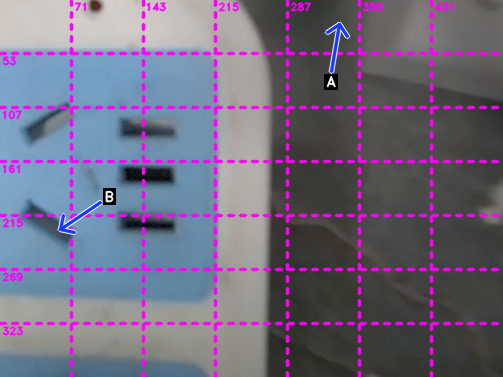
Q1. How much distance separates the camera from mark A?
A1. About 12.0 centimeters

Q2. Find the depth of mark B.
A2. About 6.9 centimeters

